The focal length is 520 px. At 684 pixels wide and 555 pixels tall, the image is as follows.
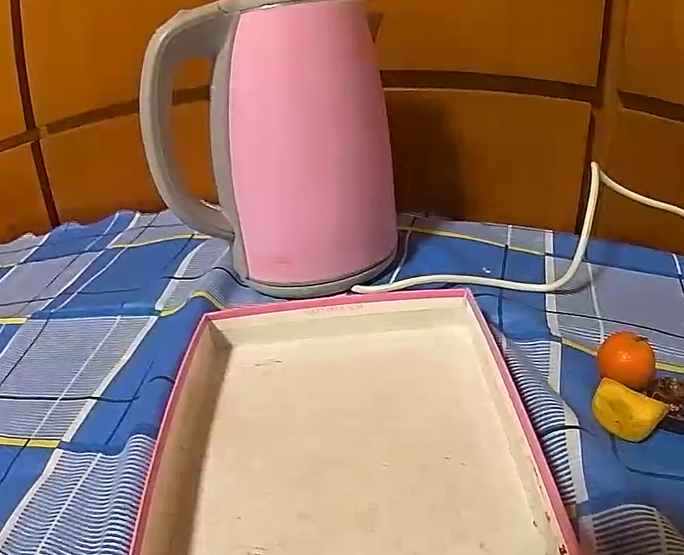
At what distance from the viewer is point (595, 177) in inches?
15.25

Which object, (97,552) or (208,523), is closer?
(97,552)

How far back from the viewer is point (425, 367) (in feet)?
1.071

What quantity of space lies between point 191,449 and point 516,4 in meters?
0.472

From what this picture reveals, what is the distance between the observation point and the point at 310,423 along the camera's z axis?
0.956 feet

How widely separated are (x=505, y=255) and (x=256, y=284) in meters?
0.222

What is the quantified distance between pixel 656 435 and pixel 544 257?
0.767 ft

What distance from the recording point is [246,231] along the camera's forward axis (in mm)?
413

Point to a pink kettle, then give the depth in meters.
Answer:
(298, 142), 0.374 meters

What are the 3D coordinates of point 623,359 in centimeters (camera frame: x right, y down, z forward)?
(17.3, 4.4, 28.8)

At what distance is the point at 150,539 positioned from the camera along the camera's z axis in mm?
207

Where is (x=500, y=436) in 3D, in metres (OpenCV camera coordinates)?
(0.086, 0.085, 0.264)

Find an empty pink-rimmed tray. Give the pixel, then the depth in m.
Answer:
[523,427], 0.236 m

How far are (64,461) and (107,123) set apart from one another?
0.512 m

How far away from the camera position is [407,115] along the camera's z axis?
53.7 cm

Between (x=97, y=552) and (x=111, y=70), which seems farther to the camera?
(x=111, y=70)

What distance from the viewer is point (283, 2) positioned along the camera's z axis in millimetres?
337

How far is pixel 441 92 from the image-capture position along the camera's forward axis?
0.515 meters

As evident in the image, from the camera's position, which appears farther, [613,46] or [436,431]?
[613,46]
